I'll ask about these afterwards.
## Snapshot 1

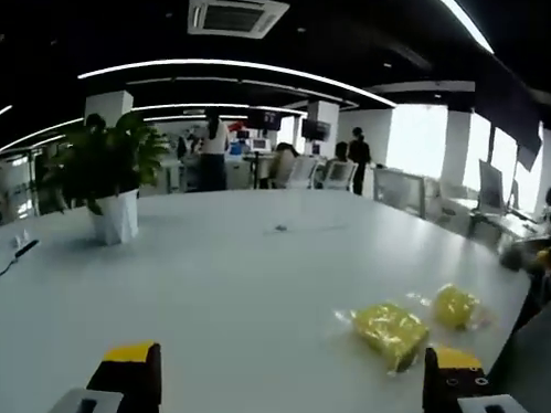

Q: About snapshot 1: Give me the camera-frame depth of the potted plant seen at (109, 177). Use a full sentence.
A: From where the picture was taken, the potted plant seen at (109, 177) is about 0.45m away.
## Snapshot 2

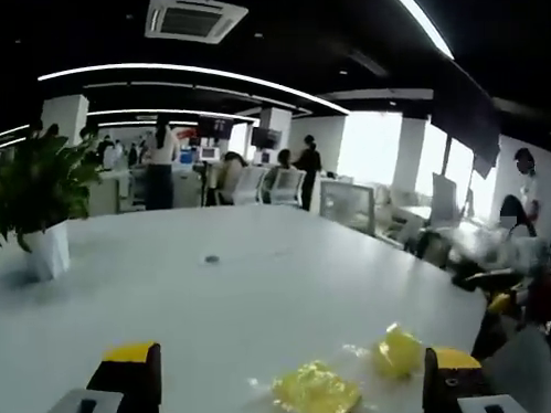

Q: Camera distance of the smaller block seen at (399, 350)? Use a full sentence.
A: The z-distance from the camera to the smaller block seen at (399, 350) is 0.26m.
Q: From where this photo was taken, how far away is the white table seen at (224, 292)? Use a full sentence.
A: The camera depth at the white table seen at (224, 292) is 0.43m.
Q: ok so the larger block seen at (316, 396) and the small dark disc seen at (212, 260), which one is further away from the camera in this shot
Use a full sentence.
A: As for the larger block seen at (316, 396) and the small dark disc seen at (212, 260), the farther away is the small dark disc.
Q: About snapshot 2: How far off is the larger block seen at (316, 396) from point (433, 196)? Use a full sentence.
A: Point (433, 196) and the larger block seen at (316, 396) are 0.88m apart.
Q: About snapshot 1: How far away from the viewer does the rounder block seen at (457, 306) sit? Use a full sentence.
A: The camera depth at the rounder block seen at (457, 306) is 0.26m.
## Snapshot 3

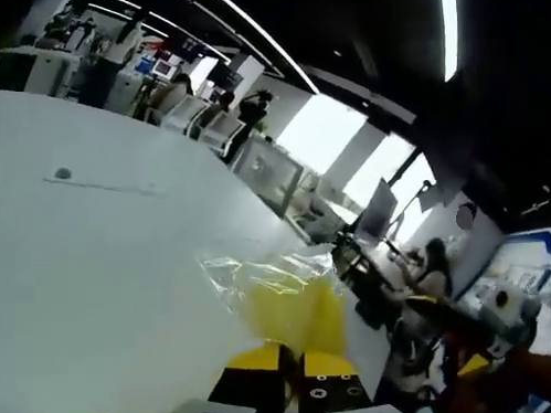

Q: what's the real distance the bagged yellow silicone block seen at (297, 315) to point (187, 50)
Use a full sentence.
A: distance from the bagged yellow silicone block seen at (297, 315) to point (187, 50) is roughly 3.30m
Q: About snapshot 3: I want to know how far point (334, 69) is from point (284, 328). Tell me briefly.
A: Straight-line distance, point (334, 69) to point (284, 328): 4.17m.
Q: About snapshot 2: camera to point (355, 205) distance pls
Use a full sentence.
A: Along the camera's viewing axis, point (355, 205) is 1.53m out.
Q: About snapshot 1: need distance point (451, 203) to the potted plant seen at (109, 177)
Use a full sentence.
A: The distance separating point (451, 203) and the potted plant seen at (109, 177) is roughly 2.40m.
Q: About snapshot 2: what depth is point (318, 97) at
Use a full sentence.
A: The distance from the camera to point (318, 97) comes out to 4.10m.
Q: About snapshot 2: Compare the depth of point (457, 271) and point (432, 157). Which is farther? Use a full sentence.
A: Of the two, point (457, 271) and point (432, 157), the farther is point (432, 157).
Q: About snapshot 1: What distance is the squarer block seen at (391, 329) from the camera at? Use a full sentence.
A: The z-distance from the camera to the squarer block seen at (391, 329) is 0.23m.
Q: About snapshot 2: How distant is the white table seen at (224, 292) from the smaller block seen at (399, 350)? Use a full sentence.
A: A straight line from the smaller block seen at (399, 350) to the white table seen at (224, 292) would be 0.33m long.
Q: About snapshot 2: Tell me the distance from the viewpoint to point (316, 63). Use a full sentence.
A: From the lens, point (316, 63) is about 3.05m away.
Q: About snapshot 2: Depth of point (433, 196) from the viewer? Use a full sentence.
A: From where the picture was taken, point (433, 196) is about 0.79m away.
